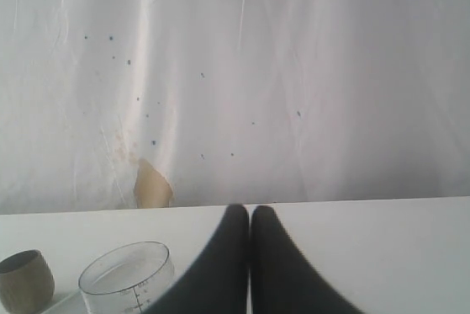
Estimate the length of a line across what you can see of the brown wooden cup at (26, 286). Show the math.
Physical size: about 9.3 cm
Opposite edges: (11, 256), (38, 311)
Apparent size = sqrt((38 - 11)^2 + (311 - 256)^2) = 61 px
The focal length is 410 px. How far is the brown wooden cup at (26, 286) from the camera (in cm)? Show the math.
Distance = focal length * physical size / apparent size = 410 * 9.3 / 61 = 62.5 cm
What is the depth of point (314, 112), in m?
0.824
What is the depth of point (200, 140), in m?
0.907
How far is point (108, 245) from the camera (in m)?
0.784
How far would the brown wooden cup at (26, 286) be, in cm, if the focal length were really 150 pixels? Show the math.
Distance = focal length * physical size / apparent size = 150 * 9.3 / 61 = 22.9 cm
